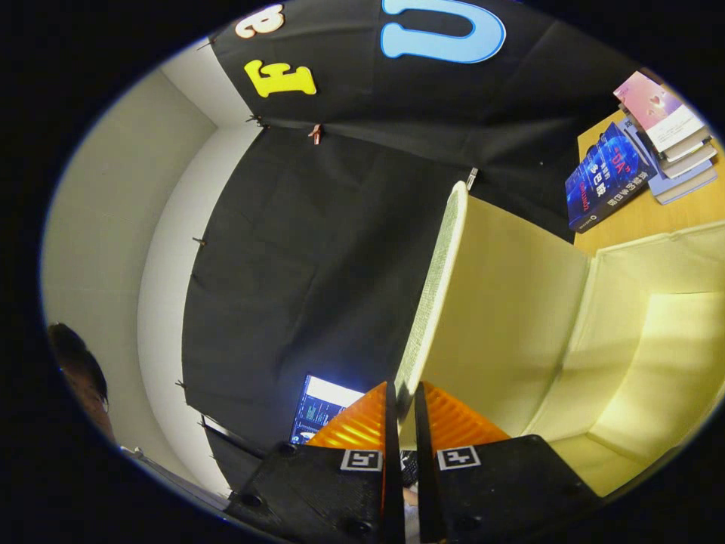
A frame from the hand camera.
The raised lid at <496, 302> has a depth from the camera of 6.4 in.
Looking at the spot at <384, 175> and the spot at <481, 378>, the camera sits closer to the spot at <481, 378>.
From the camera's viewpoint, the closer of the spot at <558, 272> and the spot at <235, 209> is the spot at <558, 272>.
